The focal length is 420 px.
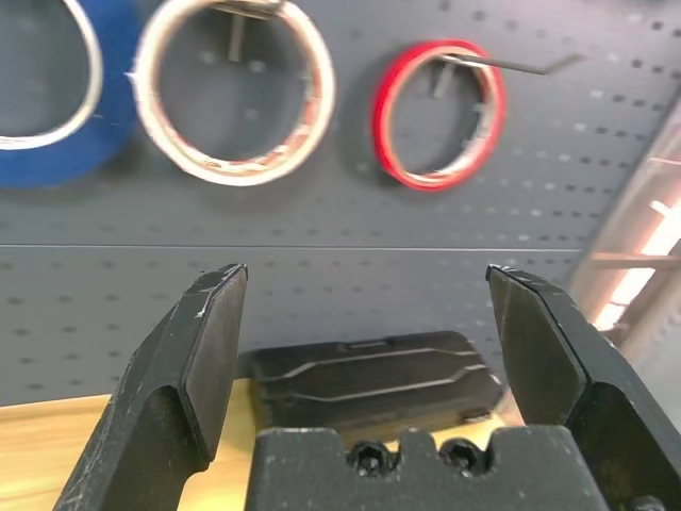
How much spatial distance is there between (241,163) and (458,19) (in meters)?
0.147

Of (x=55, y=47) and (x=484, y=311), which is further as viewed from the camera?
(x=484, y=311)

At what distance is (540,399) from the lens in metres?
0.093

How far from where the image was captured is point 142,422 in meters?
0.071

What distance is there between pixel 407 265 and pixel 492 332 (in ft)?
0.481

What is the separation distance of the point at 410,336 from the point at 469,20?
0.243 m

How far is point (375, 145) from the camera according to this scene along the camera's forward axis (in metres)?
0.253

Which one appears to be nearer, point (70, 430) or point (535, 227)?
point (70, 430)

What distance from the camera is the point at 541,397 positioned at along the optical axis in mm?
93

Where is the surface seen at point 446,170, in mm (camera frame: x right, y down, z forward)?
(71, -53, 277)

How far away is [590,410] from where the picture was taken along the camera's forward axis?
79 mm

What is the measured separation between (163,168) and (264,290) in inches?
4.13

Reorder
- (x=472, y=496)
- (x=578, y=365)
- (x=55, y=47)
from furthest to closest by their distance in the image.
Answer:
(x=55, y=47) > (x=578, y=365) > (x=472, y=496)

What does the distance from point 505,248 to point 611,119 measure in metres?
0.123

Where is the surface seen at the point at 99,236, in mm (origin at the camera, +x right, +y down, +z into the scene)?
(-132, -8, 231)

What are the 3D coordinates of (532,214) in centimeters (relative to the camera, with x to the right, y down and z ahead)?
(15.8, -3.1, 34.3)

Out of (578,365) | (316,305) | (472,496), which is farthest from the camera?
(316,305)

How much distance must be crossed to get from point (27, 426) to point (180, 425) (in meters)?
0.257

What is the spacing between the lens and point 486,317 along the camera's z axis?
1.291 feet

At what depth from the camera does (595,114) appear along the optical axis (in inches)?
12.18

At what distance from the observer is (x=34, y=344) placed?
0.822 feet

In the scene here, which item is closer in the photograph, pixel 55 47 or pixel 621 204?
pixel 55 47

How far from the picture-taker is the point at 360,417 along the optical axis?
286 millimetres
